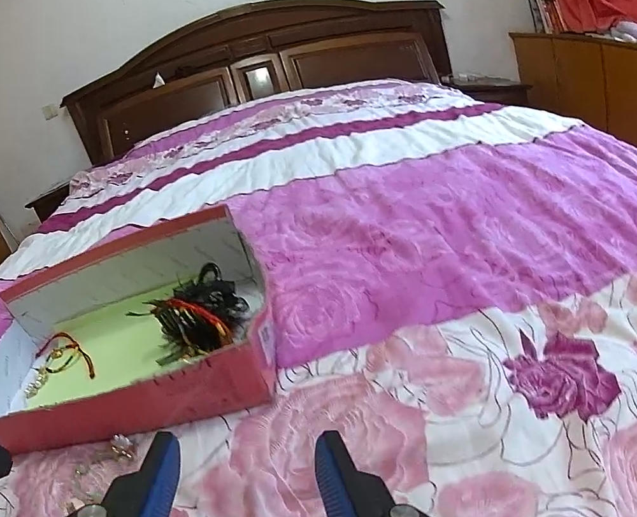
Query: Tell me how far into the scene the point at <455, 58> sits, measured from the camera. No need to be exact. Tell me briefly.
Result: The camera is 1.90 m from the point at <455, 58>.
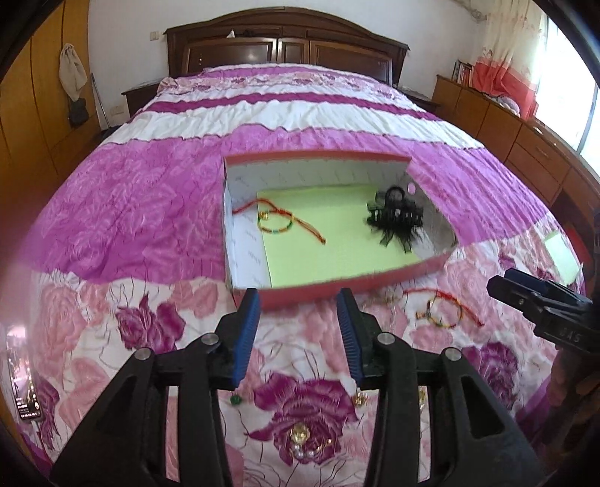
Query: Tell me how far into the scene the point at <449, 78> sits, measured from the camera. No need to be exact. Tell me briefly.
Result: The camera is 1.58 m from the point at <449, 78>.
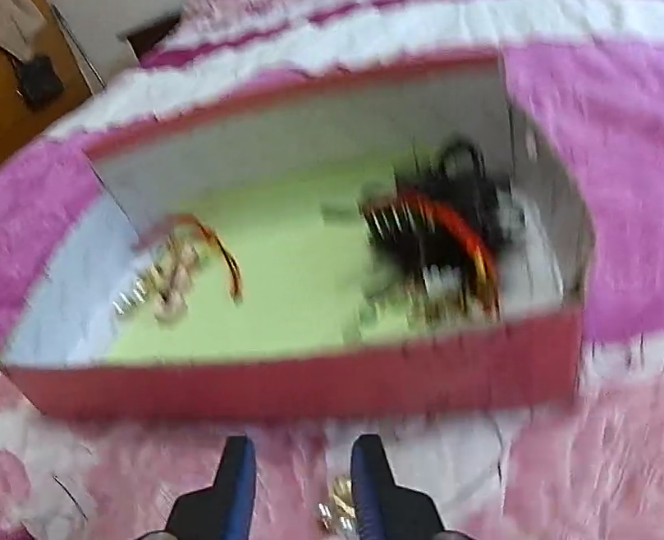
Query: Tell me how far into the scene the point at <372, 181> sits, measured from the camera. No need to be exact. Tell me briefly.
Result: The camera is 0.30 m from the point at <372, 181>.
